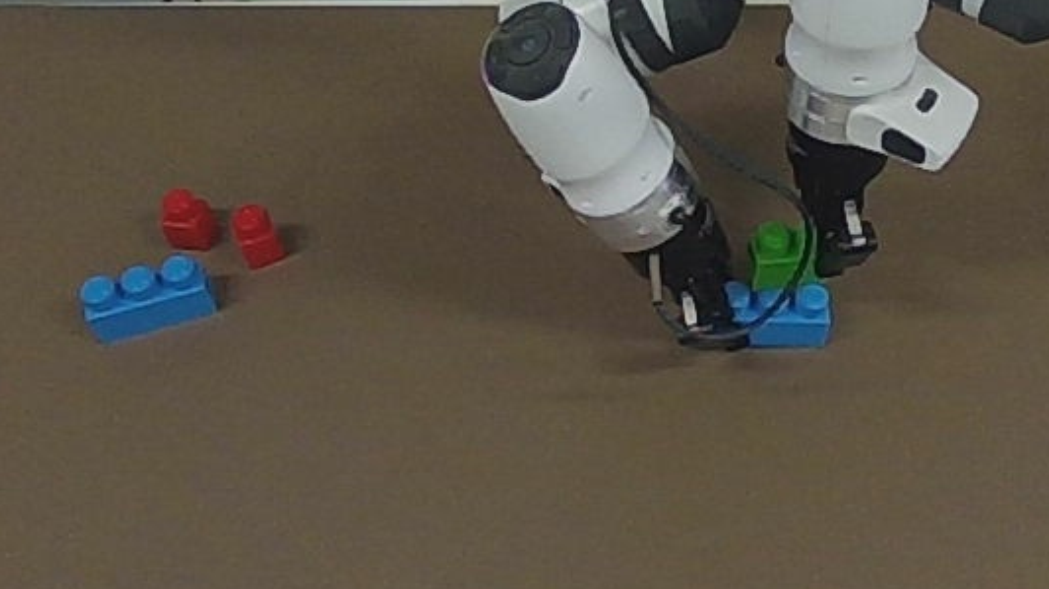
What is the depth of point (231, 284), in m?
1.032
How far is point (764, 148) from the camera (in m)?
1.133
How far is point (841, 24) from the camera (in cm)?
73.8
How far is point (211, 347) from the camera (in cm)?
99.7
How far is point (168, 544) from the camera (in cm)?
90.0
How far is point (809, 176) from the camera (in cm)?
86.1
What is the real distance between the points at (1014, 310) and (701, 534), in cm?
33.9
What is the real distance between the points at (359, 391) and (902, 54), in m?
0.513
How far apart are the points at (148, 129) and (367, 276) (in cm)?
28.2
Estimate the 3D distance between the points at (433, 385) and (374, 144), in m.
0.267
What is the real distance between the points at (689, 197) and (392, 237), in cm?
34.1
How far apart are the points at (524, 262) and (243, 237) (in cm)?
24.3
